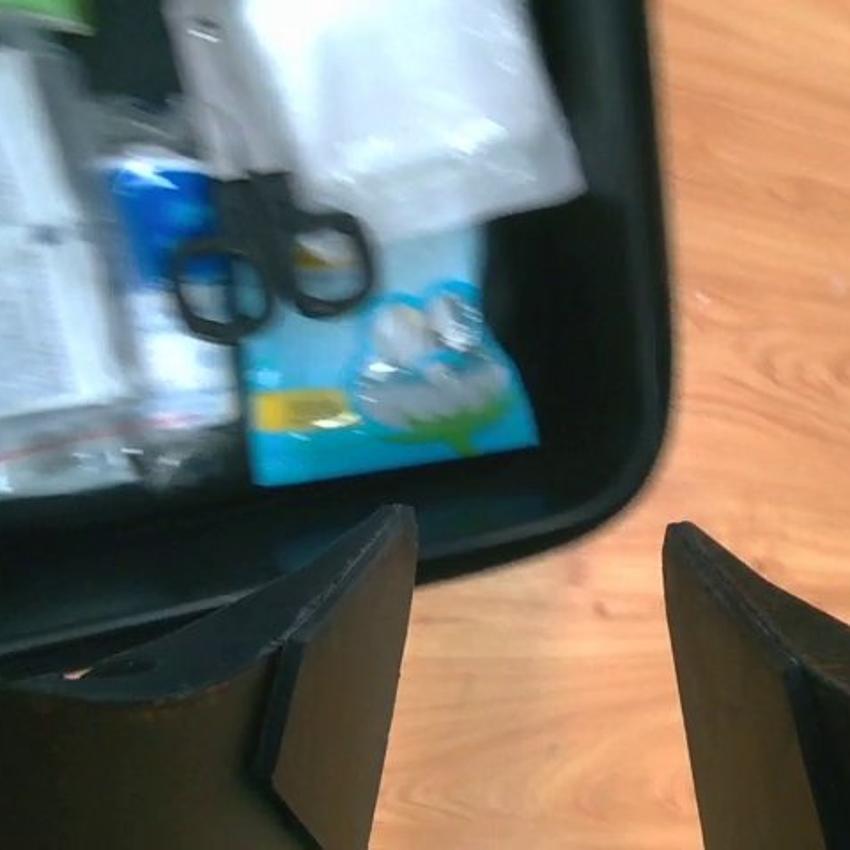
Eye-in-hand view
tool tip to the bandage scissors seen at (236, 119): 0.16 meters
